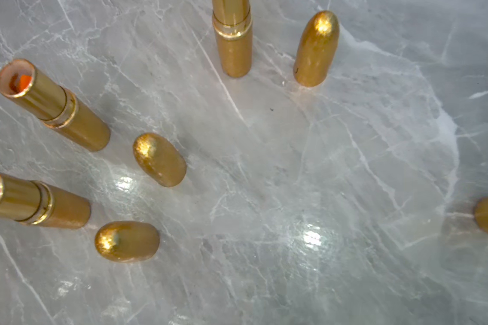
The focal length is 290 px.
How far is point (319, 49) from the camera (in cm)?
13.9
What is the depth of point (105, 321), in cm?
15.4
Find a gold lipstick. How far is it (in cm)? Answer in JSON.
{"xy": [25, 86], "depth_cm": 11.6}
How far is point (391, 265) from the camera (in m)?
0.15
